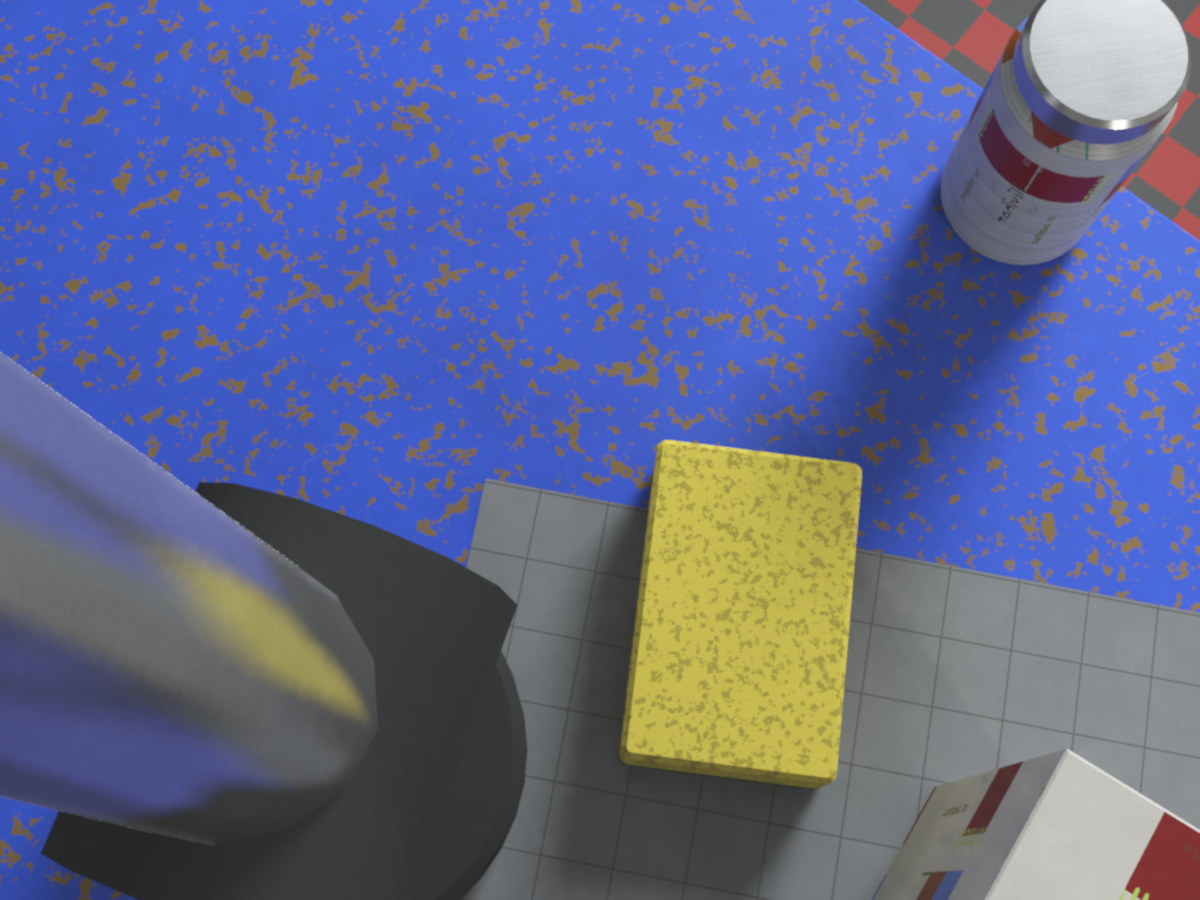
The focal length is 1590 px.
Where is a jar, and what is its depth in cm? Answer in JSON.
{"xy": [1063, 124], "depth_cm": 52.3}
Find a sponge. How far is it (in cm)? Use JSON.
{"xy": [742, 616], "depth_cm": 55.4}
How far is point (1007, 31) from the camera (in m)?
1.692
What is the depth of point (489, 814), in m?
0.534
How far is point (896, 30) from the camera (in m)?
0.656
